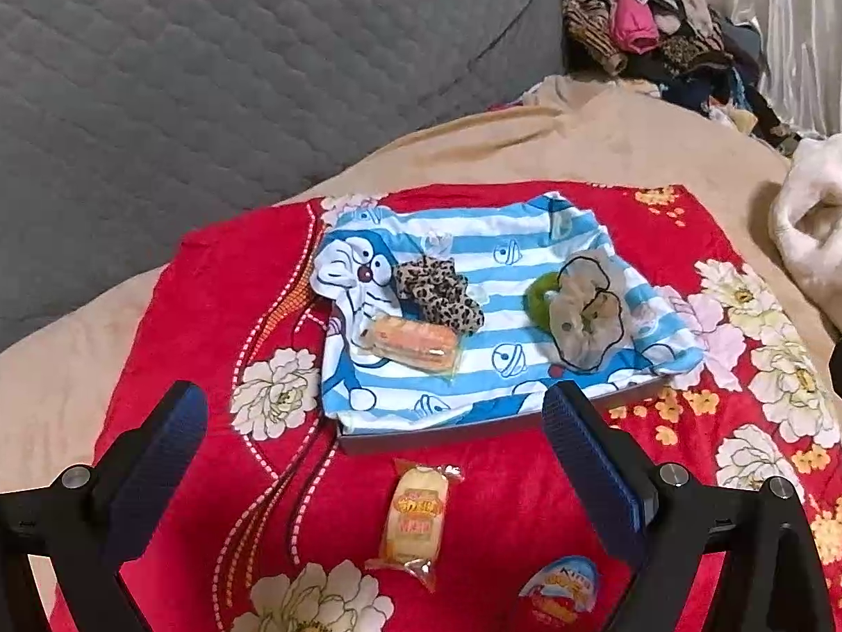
Which side of the yellow wrapped cake, left or right as the camera sees it, would you poke so that it slides farther from the chocolate egg @ (559, 586)?
A) right
B) left
=> A
To put a marker next to the chocolate egg @ (559, 586) on the side nearest the orange wrapped snack, should it go on the left or right of the chocolate egg @ (559, 586) in the photo?
A) left
B) right
=> A
With y growing downward, would a filter keeping objects whose y is smaller than the y of the orange wrapped snack keep the chocolate egg @ (559, 586)?
A) yes
B) no
=> B
In a top-to-bottom list of what's in the photo, would the yellow wrapped cake be placed after the green scrunchie @ (538, 295)?
A) yes
B) no
=> A
